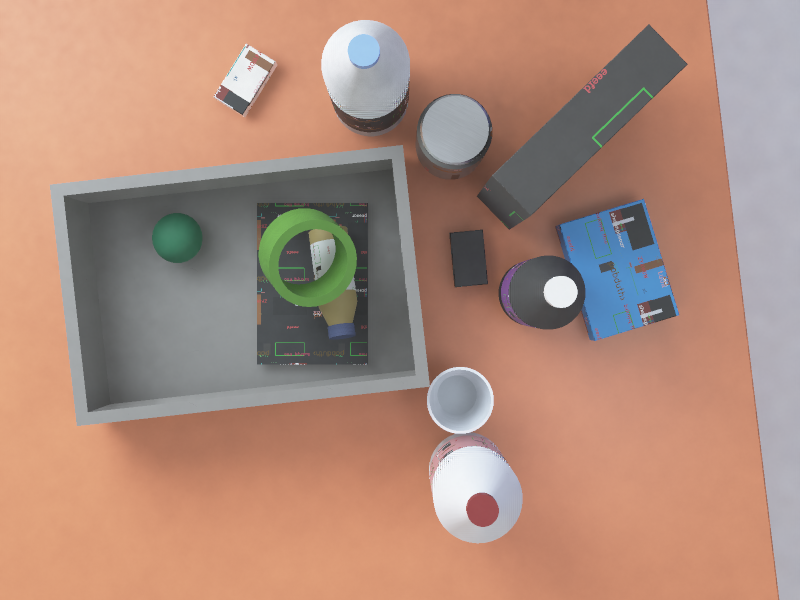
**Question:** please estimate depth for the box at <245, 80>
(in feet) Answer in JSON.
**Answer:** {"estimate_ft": 5.2}

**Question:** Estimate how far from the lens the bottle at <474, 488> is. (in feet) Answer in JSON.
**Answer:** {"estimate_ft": 4.4}

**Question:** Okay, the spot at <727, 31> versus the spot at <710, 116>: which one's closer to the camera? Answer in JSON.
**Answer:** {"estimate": "spot at <710, 116>"}

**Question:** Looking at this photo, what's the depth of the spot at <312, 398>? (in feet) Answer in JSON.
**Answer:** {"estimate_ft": 4.9}

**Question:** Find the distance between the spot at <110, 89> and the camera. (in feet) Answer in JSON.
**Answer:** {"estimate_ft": 5.3}

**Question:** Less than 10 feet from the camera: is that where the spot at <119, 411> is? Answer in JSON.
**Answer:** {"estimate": true}

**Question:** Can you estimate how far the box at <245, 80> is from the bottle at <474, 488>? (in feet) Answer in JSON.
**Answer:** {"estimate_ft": 1.8}

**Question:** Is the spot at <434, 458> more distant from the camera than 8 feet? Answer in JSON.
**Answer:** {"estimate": false}

